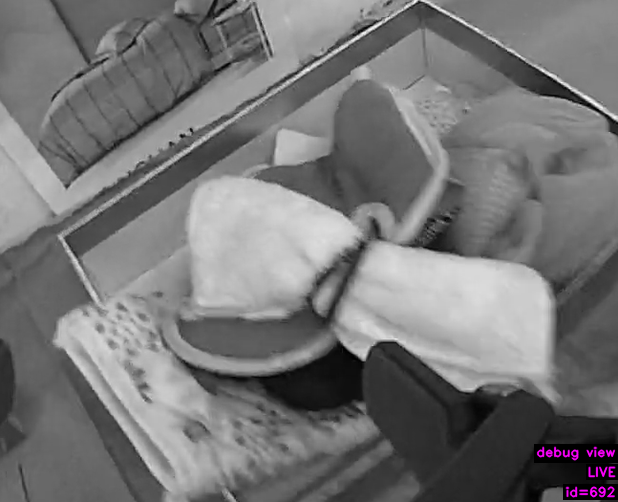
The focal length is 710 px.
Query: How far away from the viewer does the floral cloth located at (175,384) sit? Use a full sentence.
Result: The distance from the camera to the floral cloth located at (175,384) is 12.2 in.
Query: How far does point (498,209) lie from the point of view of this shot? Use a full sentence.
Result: The picture puts point (498,209) at a depth of 12.2 in.
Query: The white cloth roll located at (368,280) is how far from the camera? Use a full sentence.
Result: The z-distance from the camera to the white cloth roll located at (368,280) is 11.7 in.
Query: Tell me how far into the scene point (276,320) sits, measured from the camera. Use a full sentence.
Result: From the lens, point (276,320) is about 12.8 in away.
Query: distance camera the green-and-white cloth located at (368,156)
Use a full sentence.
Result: Relative to the camera, the green-and-white cloth located at (368,156) sits at a depth of 13.9 in.
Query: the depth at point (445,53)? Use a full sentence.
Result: Relative to the camera, point (445,53) sits at a depth of 18.3 in.
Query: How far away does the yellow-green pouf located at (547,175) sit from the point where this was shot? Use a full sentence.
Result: The depth of the yellow-green pouf located at (547,175) is 12.1 in.
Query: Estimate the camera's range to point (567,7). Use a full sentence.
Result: Point (567,7) appears at a camera distance of 20.4 in.
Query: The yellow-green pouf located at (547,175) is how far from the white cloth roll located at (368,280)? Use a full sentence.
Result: distance from the white cloth roll located at (368,280) to the yellow-green pouf located at (547,175) is roughly 3.8 in
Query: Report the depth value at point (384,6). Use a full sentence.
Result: Seen from the camera, point (384,6) lies at a depth of 21.4 in.
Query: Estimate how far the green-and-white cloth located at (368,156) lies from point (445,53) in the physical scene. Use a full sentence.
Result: Taking depth into account, point (445,53) and the green-and-white cloth located at (368,156) are 6.1 in apart.
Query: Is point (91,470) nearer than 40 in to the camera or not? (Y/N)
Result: Y
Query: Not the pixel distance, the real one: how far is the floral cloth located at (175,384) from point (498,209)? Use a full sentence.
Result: The distance from the floral cloth located at (175,384) to point (498,209) is 6.4 in.
